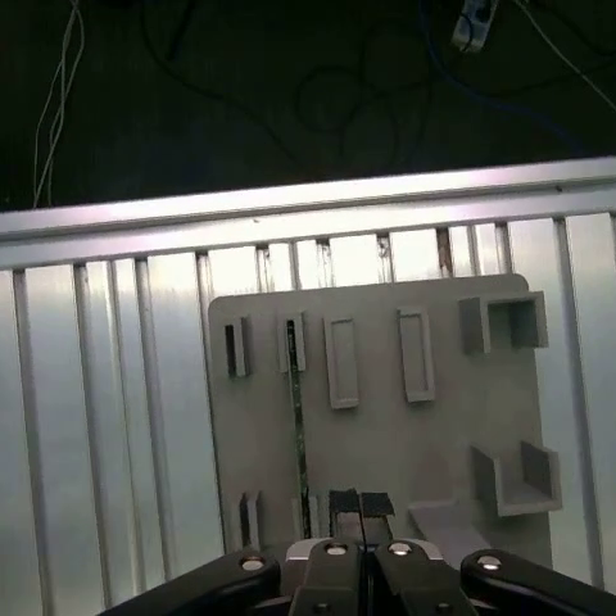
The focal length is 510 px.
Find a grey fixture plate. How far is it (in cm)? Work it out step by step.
Pixel: (419, 372)
Endpoints: (216, 442), (539, 417)
Apparent span = √((539 − 216)² + (442 − 417)²) = 324 px
True span ≈ 20.9 cm
Distance = focal length × true span ÷ apparent span = 510 × 20.9 ÷ 324 = 32.9 cm
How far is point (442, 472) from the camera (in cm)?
32.4
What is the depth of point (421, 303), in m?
0.327
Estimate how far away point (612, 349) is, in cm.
33.7
